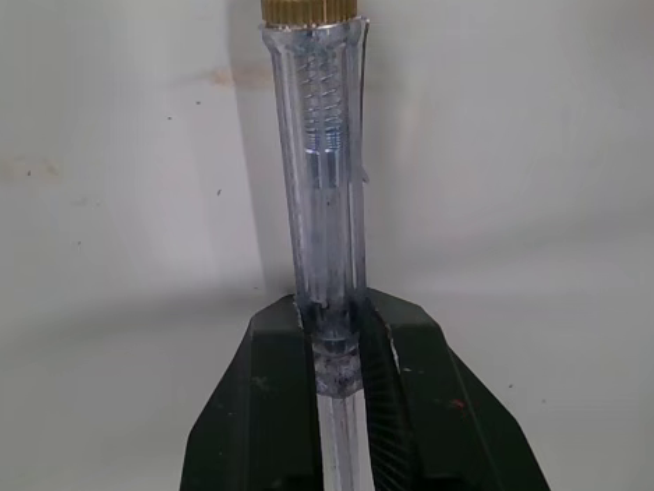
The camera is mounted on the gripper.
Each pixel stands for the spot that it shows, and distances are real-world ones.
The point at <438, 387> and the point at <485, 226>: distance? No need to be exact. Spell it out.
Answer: forty millimetres
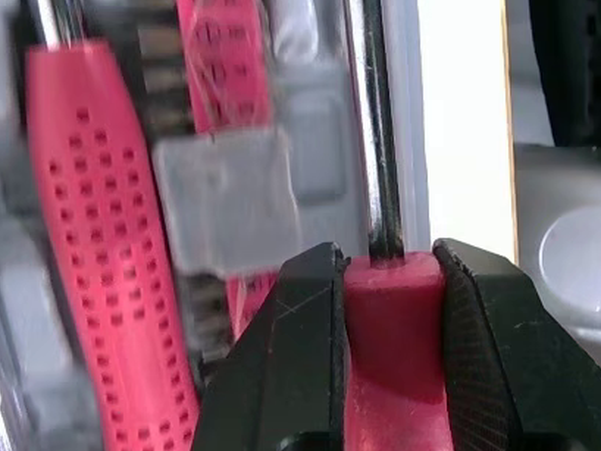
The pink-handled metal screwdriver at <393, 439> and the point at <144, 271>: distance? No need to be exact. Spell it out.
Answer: sixty-one millimetres
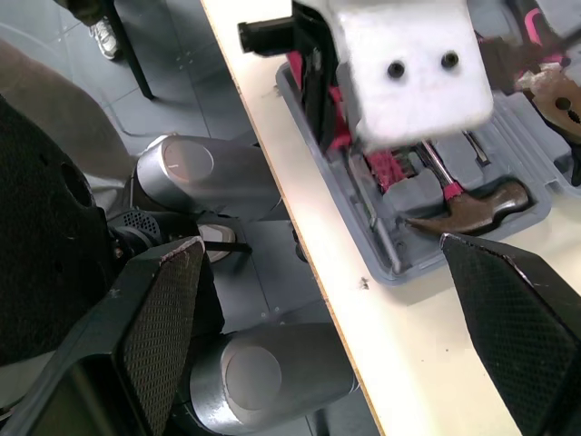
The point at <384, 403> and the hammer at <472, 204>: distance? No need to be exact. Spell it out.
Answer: one hundred forty-four millimetres
